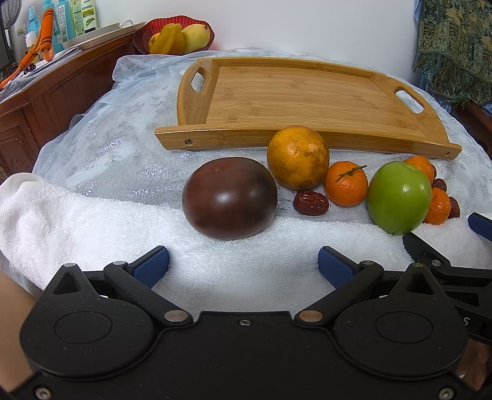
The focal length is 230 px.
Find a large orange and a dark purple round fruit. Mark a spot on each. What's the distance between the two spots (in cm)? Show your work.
Large orange: pixel (298, 154), depth ≈ 16.9 cm
Dark purple round fruit: pixel (229, 196), depth ≈ 13.8 cm
Difference across the image ≈ 5.8 cm
Depth difference = 16.9 - 13.8 = 3.1 cm
Total distance = √(difference across the image² + depth difference²) = √(5.8² + 3.1²) = 6.6 cm
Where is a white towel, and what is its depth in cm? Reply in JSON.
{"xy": [50, 225], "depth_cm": 14.6}
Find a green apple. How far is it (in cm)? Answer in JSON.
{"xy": [398, 192], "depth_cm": 14.3}
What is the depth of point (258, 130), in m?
0.20
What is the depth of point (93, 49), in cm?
33.3
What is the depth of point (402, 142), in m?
0.21
